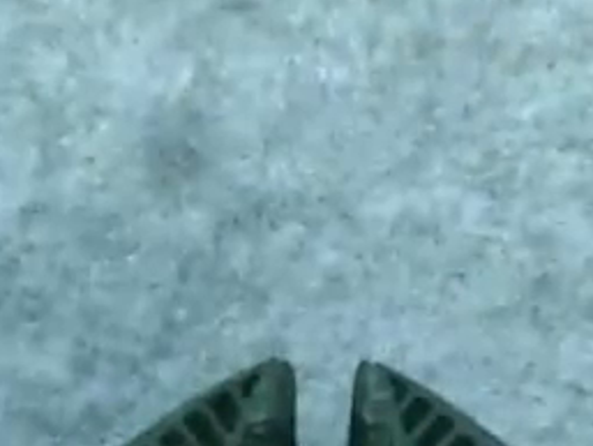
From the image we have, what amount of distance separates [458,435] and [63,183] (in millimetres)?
64

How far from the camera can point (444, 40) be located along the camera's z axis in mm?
141

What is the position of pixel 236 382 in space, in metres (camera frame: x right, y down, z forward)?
(-0.007, 0.018, 0.118)

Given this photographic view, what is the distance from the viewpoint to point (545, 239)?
137 mm

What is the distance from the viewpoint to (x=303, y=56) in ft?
0.465

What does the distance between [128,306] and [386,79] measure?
4.6 centimetres

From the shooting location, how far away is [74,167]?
5.56 inches

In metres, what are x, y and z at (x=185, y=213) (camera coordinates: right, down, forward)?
(-0.015, -0.001, 0.140)

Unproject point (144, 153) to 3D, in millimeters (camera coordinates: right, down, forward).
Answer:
(-20, -9, 141)

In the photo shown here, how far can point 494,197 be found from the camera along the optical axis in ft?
0.454

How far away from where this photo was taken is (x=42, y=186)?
141 millimetres

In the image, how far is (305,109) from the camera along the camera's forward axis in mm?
141

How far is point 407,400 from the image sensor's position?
0.380 feet

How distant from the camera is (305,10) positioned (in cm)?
14.3

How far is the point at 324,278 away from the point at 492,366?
2.5 centimetres
